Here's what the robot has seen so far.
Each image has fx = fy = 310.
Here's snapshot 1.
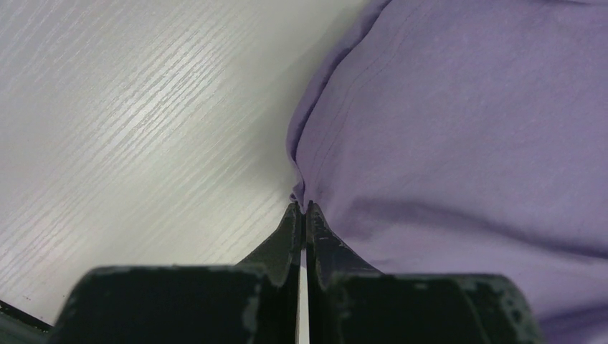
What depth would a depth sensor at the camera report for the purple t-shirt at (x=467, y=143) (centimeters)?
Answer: 19.6
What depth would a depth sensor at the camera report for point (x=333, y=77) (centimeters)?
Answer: 16.7
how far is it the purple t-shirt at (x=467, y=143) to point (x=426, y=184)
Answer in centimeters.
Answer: 3.6
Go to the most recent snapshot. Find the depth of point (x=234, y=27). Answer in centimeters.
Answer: 15.4
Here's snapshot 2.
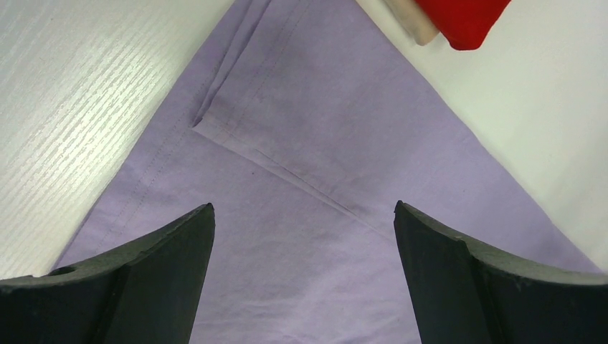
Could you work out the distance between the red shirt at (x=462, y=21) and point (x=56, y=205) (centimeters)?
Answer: 26.2
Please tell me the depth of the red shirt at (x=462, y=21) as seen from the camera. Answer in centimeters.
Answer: 18.3
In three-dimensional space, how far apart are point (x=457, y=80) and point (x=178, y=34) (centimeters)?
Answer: 20.8
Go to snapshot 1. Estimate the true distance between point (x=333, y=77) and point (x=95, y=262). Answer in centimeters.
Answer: 17.3
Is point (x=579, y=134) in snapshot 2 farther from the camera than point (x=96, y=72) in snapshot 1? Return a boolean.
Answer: true
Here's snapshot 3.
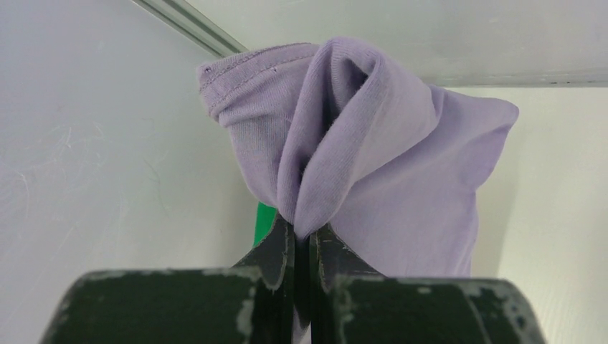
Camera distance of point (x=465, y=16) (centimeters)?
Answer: 30.0
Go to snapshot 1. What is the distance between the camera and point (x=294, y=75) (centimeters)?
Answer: 16.6
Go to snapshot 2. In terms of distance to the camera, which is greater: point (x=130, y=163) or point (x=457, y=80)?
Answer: point (x=457, y=80)
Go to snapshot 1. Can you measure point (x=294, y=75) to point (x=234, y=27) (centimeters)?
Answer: 3.8
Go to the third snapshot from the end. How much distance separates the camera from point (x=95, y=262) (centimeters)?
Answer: 18.0
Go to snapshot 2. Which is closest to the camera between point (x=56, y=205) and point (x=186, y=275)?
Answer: point (x=186, y=275)
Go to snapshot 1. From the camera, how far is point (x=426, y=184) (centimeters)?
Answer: 20.0
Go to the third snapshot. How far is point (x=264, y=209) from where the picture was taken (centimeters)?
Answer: 42.6
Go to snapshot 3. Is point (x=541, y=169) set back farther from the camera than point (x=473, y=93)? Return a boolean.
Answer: false
